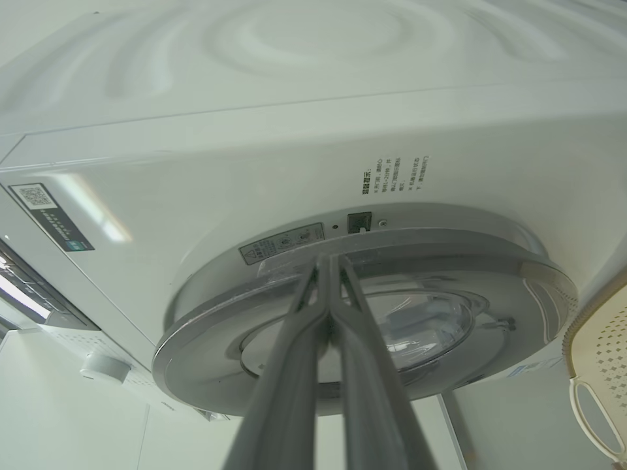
[request] Please report the distance between the lens and the surface at (458, 160).
[A] 0.33 metres [B] 0.20 metres
[reply] B
[request] Tell me how far into the scene the surface at (332, 169) sits, measured from the camera.
[A] 0.88 metres [B] 0.42 metres [C] 0.20 metres
[reply] C
[request] how far between the surface at (459, 175) and the surface at (527, 154)
[A] 0.03 metres [B] 0.04 metres
[reply] B
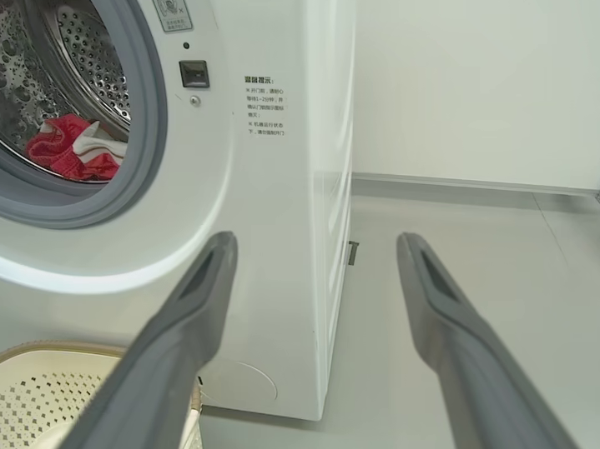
[request] Please report the distance between the lens and the surface at (69, 129).
[A] 1.83 metres [B] 0.48 metres [C] 0.94 metres
[reply] B
[request] Tell me how far into the scene the surface at (477, 378) sits, measured from the camera.
[A] 0.07 metres [B] 0.04 metres
[reply] A
[request] how far between the surface at (288, 176) and the surface at (477, 378)
[A] 0.53 metres [B] 0.75 metres [C] 0.27 metres [D] 0.38 metres
[reply] C
